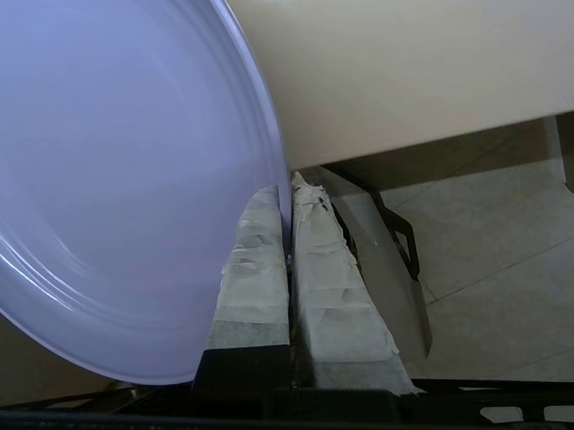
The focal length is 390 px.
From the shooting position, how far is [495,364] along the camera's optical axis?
1198 millimetres

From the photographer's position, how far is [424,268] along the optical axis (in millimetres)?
1125

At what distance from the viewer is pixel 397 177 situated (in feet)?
3.419

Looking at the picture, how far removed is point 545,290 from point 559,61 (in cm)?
110.1

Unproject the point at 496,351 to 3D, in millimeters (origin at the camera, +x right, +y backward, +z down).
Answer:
(610, -1181, 401)

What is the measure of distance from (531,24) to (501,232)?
0.989 meters

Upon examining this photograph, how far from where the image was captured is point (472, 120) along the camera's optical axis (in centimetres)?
19.2

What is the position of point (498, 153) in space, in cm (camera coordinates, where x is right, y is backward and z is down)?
(50.7, -97.5, -15.0)

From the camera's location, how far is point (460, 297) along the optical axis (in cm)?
113.7

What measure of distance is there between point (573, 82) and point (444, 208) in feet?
3.005

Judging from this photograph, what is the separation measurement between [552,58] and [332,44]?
0.313 feet

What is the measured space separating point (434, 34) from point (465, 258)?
1.019 m

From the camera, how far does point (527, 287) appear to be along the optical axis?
1.090 metres

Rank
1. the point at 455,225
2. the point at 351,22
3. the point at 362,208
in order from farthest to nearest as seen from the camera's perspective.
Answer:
1. the point at 455,225
2. the point at 362,208
3. the point at 351,22

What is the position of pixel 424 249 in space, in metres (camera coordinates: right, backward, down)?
(0.376, -1.104, 0.097)

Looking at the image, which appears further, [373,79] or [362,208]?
[362,208]

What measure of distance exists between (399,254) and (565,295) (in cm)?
50.3

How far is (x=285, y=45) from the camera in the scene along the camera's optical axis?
0.192m

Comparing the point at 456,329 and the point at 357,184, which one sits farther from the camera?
the point at 456,329

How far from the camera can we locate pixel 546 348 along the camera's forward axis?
45.19 inches

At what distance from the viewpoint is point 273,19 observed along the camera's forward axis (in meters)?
0.188

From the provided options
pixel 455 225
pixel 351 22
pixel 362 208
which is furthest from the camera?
pixel 455 225

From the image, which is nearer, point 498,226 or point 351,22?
point 351,22
